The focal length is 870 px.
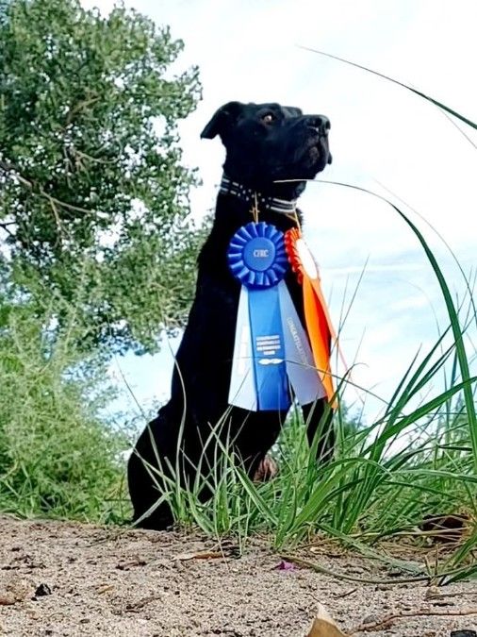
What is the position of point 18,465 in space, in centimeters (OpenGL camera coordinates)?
(-94, -63, -373)

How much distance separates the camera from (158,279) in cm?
562

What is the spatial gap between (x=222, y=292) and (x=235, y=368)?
27 cm

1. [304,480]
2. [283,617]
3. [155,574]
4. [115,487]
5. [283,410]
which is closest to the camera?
[283,617]

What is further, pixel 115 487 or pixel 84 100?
pixel 84 100

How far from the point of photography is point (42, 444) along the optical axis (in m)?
3.76

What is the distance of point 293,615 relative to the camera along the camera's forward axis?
1198mm

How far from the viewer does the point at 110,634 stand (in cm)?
115

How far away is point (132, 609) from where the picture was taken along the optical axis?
1.28 metres

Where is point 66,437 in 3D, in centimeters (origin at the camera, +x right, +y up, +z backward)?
(-78, -54, -394)

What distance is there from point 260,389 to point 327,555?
99cm

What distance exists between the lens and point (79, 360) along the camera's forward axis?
4.37 m

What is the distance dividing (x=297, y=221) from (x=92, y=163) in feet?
10.4

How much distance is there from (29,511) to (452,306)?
2524mm

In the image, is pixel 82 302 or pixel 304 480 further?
pixel 82 302

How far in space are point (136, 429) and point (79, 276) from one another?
5.58 ft

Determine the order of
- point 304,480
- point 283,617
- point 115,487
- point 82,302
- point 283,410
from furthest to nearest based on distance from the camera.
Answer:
point 82,302 → point 115,487 → point 283,410 → point 304,480 → point 283,617

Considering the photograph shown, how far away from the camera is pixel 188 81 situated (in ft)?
18.6

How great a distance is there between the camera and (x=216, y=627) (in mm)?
1165

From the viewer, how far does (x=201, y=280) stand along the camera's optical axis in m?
2.80

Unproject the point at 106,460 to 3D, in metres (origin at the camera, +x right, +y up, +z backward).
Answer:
(-0.62, -0.68, -4.13)

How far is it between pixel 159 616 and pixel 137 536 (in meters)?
0.86
